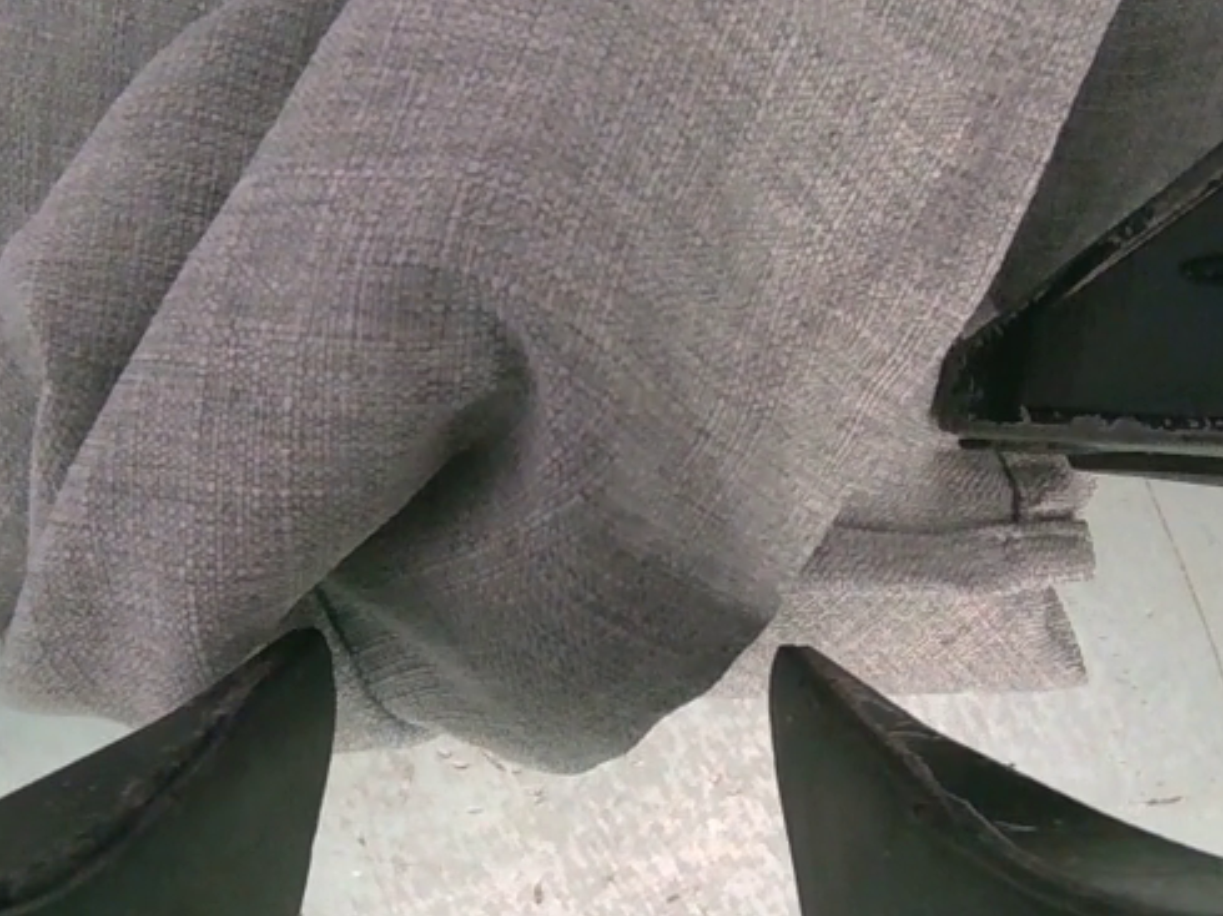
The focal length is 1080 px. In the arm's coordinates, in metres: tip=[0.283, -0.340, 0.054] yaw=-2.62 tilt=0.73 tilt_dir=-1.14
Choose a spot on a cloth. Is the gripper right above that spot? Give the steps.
Cloth: at (450, 253)
Spot straight below the gripper: (543, 674)
Offset right in the picture ≈ -0.011 m
Offset up in the picture ≈ 0.053 m
Picture right, in the arm's axes = (cos(yaw), sin(yaw)) = (cos(-2.62), sin(-2.62)) = (-0.867, -0.498)
Picture up, in the arm's axes = (-sin(yaw), cos(yaw)) = (0.498, -0.867)
Move = offset right × picture right + offset up × picture up = -0.011 × (-0.867, -0.498) + 0.053 × (0.498, -0.867) = (0.036, -0.040) m
Target = tip + move = (0.283, -0.340) + (0.036, -0.040) = (0.319, -0.380) m
Length of the move = √(0.036² + (-0.040)²) = 0.054 m
Lined up (within 0.02 m)? 0.054 ≥ 0.02, so no
